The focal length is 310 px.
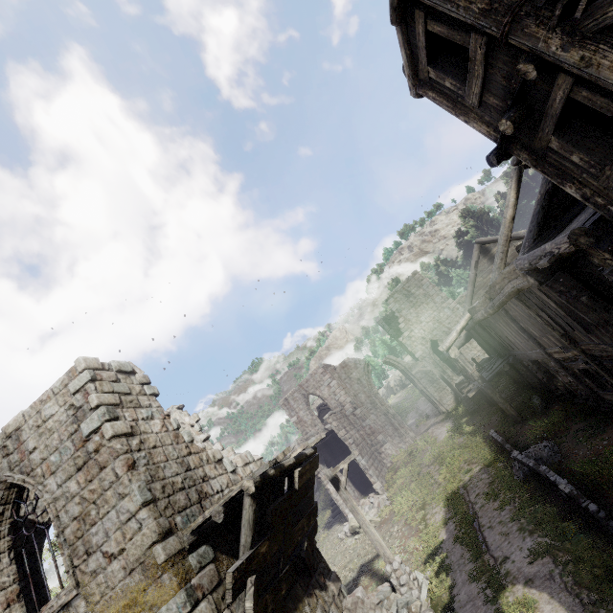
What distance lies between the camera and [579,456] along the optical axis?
10195 mm

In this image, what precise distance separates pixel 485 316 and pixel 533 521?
8.28 m

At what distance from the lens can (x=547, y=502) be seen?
910 cm

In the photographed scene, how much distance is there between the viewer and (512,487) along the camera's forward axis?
1136 cm

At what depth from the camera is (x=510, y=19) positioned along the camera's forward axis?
13.9 ft

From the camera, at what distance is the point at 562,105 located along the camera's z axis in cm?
468

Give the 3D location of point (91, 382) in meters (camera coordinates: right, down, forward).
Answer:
(-5.41, 1.91, 7.71)

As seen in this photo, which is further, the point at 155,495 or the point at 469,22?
the point at 155,495

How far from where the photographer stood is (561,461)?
10.6 metres

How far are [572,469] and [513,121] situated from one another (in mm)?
10951

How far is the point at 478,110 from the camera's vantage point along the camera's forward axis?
6.19 metres

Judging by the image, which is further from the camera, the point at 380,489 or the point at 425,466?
the point at 380,489

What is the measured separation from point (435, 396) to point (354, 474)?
9.96 meters

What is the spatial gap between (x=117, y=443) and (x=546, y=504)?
12.1 meters

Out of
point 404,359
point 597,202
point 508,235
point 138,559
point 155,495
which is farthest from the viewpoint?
point 404,359

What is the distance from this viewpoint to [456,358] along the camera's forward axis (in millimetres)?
16641

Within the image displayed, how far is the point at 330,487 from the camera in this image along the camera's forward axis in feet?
75.9

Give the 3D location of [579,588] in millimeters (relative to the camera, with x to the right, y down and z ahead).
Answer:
(5827, 6011, 6531)

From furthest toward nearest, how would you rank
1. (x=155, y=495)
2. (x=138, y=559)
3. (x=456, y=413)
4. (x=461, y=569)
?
(x=456, y=413) → (x=461, y=569) → (x=155, y=495) → (x=138, y=559)

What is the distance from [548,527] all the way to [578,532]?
0.73 m

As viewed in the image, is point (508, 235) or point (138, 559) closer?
point (138, 559)

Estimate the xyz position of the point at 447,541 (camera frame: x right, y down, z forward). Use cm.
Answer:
(529, 881, 1148)

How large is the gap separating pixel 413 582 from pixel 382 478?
1357cm
